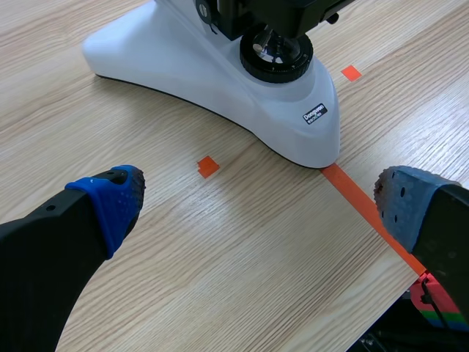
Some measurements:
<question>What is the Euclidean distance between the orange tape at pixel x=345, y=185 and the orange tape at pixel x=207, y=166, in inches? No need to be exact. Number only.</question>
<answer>6</answer>
